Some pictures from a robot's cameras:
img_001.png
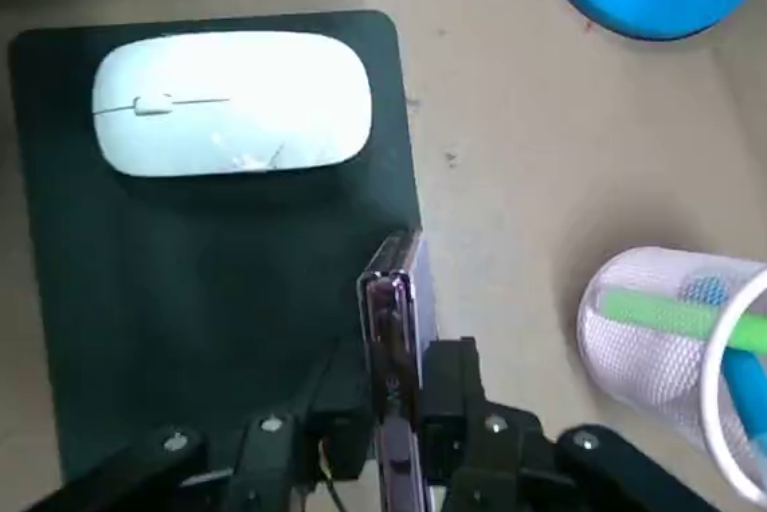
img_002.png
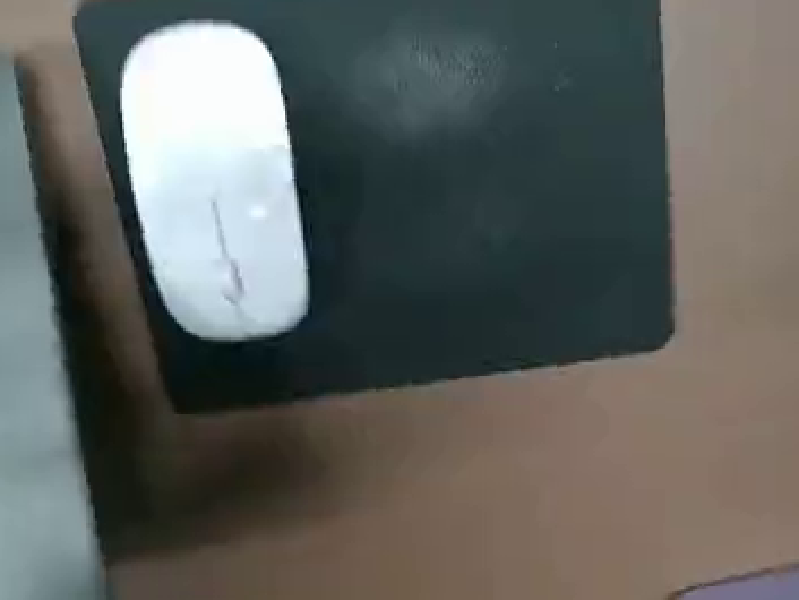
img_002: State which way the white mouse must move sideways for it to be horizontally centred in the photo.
right
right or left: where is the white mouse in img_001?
left
